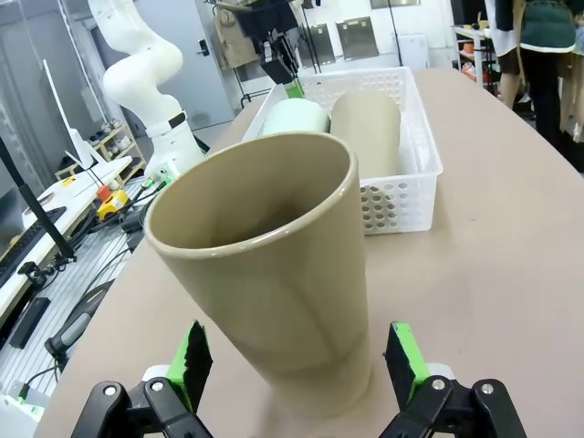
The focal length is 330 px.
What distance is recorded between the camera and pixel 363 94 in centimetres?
35.8

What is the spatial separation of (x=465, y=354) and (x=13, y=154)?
3.093 meters

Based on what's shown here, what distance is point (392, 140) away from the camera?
32.8 centimetres

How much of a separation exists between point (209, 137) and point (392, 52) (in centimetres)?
239.7

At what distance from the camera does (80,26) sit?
2601 millimetres

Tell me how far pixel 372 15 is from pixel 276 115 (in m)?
3.780

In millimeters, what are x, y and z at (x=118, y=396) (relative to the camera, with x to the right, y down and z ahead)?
(-54, 50, 81)

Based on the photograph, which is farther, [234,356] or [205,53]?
[205,53]

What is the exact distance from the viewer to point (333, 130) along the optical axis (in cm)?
35.4

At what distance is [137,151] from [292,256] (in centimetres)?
362.2

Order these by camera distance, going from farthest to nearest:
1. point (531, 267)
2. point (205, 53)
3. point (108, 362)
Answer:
point (205, 53)
point (108, 362)
point (531, 267)

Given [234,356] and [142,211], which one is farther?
[142,211]

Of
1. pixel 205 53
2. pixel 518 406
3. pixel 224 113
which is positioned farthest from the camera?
pixel 224 113

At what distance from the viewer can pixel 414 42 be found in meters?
3.160

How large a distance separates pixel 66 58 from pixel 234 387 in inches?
143.05

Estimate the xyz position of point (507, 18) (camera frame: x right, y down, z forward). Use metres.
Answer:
(1.142, -1.137, 1.268)

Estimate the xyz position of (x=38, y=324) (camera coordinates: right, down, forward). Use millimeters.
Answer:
(-586, 217, 570)

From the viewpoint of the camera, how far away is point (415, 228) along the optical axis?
0.305 meters

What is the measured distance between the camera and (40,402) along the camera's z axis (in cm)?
37.5

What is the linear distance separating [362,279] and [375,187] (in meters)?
0.147

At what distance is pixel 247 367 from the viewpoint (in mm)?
237

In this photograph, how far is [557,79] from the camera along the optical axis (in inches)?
48.82

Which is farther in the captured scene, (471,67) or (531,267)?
(471,67)
